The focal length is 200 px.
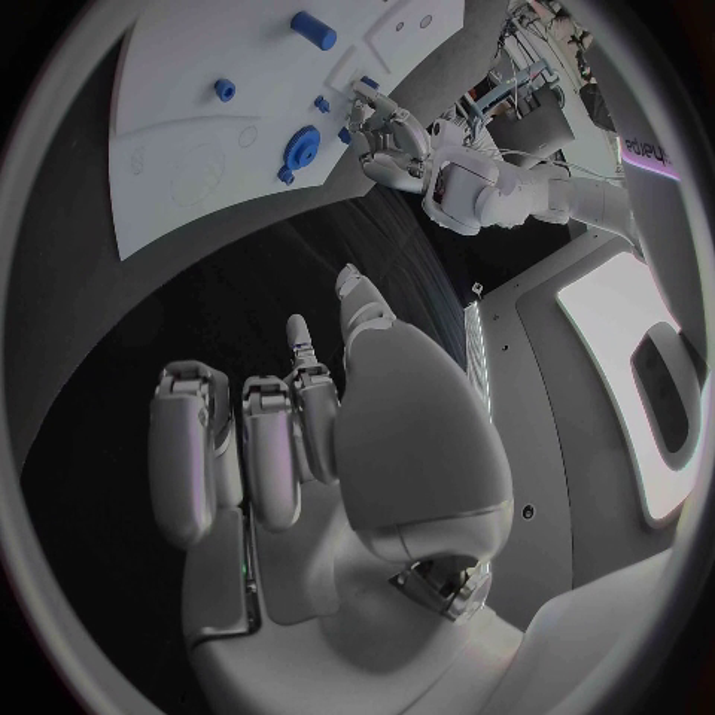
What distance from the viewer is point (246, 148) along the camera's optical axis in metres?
0.158

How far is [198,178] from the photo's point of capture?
13.6 centimetres

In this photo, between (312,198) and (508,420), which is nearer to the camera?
(312,198)

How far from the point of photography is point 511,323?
1.841 metres

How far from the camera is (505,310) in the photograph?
204.1cm

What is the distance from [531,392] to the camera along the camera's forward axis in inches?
48.64

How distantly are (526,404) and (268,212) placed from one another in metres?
1.848

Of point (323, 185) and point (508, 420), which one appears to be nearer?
point (323, 185)

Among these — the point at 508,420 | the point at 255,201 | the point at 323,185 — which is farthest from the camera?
the point at 508,420

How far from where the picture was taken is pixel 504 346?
1.751 m

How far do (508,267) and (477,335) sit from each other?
1.044 meters

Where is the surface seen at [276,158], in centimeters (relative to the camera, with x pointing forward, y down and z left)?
(21.0, -21.5, 10.2)

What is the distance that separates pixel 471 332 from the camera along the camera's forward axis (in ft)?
7.494

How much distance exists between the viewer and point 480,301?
251.9 cm

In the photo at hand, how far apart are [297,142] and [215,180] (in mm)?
113

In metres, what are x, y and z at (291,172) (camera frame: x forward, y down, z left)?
(0.241, -0.219, 0.089)

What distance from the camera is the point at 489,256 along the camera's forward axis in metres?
2.237

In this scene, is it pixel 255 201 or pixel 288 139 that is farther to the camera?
pixel 255 201

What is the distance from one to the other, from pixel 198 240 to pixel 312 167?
8.60 inches

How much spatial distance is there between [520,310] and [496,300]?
0.498 metres

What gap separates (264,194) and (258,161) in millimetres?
68

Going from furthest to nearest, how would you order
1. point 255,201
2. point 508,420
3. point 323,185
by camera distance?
point 508,420
point 323,185
point 255,201

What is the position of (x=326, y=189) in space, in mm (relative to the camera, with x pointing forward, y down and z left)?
(436, -336, 63)
